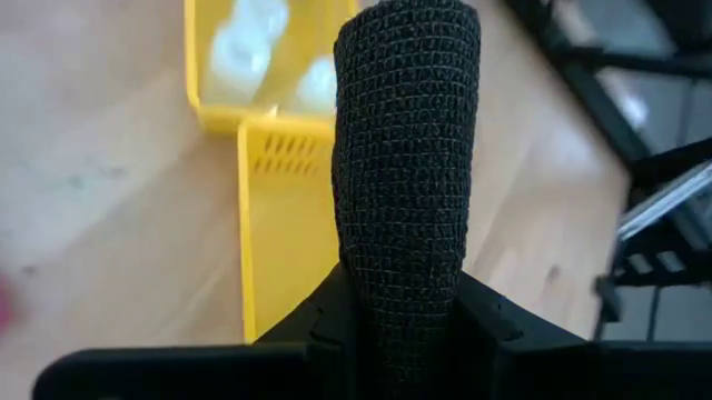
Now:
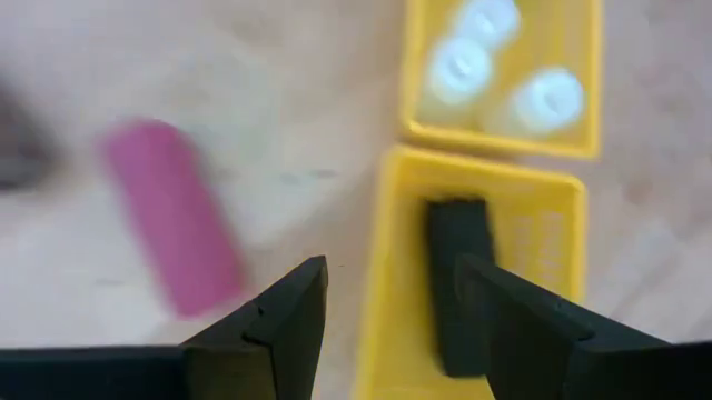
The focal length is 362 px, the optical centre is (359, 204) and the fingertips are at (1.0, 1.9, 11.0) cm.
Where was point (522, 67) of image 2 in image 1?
[303, 58]
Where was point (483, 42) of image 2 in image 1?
[258, 30]
